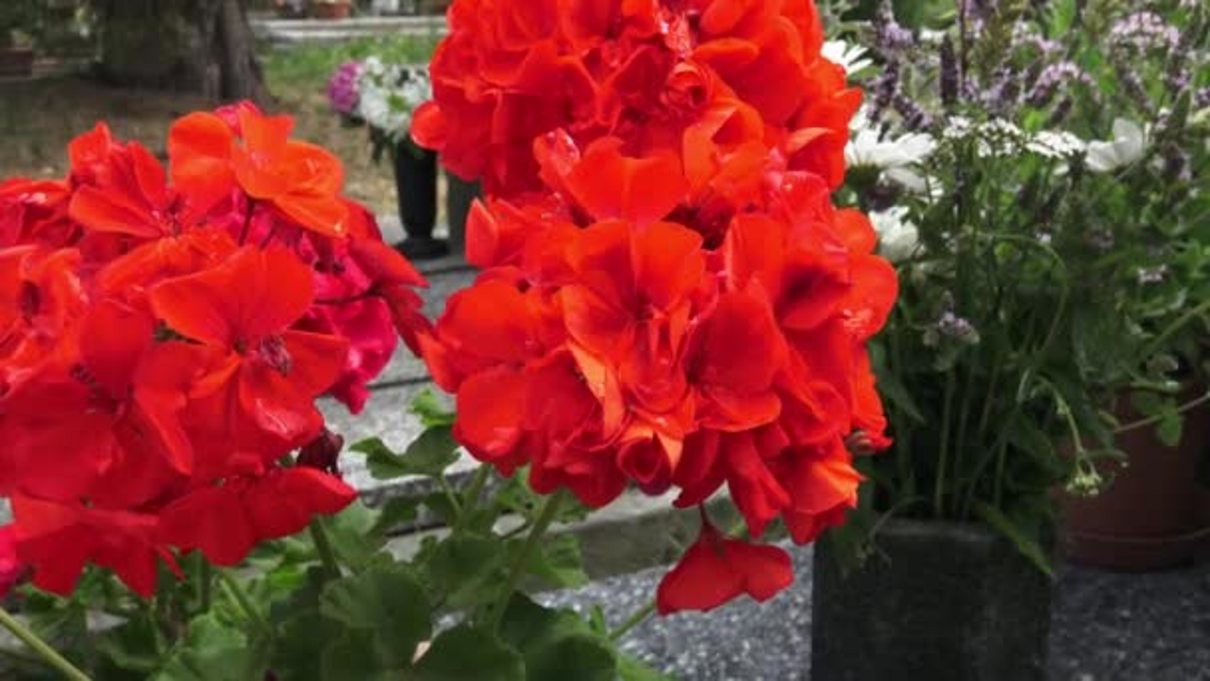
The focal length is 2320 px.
<question>How long is the dark plastic pot at x=418, y=202 in actual size?
[A] 0.23 meters
[B] 0.11 meters
[C] 0.46 meters
[D] 0.93 meters</question>
<answer>[A]</answer>
<question>How far away does the dark plastic pot at x=418, y=202 sit from the point where this was shot?
[A] 4.73 meters
[B] 2.40 meters</question>
<answer>[A]</answer>
<question>Give me a length estimate for the potted plant at x=393, y=140.
[A] 0.43 meters
[B] 0.81 meters
[C] 1.54 meters</question>
<answer>[A]</answer>
<question>I'd like the distance from the camera to the potted plant at x=393, y=140.
[A] 4.74 meters
[B] 8.59 meters
[C] 15.56 meters
[D] 28.19 meters</question>
<answer>[A]</answer>
